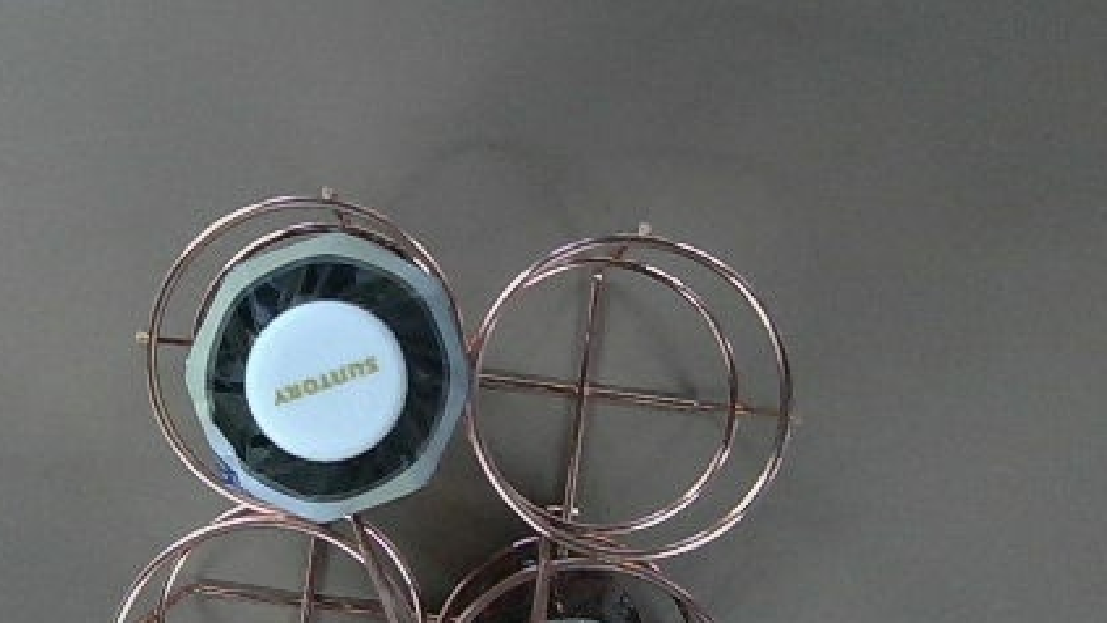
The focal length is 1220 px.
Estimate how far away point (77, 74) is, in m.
0.45
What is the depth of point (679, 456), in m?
0.44
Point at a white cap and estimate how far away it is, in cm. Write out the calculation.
Location: (328, 365)
Endpoints: (254, 416), (400, 344)
Size in pixels = √((400 − 254)² + (416 − 344)²) = 163 px
Real size ≈ 3.3 cm
Depth = focal length × real size / size in pixels = 1220 × 3.3 / 163 = 24.7 cm
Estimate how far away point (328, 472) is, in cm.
27.0
